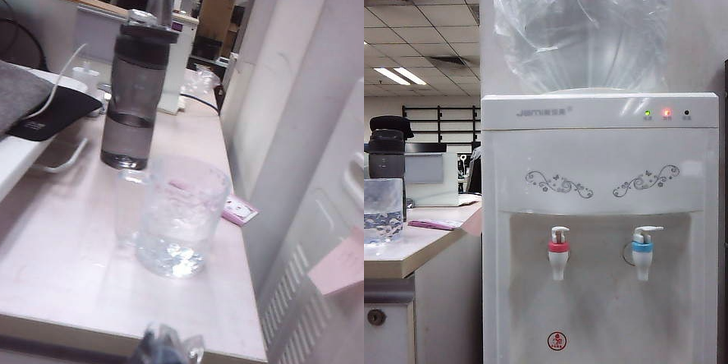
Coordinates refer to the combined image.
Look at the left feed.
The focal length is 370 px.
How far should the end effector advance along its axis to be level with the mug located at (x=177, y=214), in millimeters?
~218 mm
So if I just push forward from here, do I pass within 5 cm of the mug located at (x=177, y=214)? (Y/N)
N
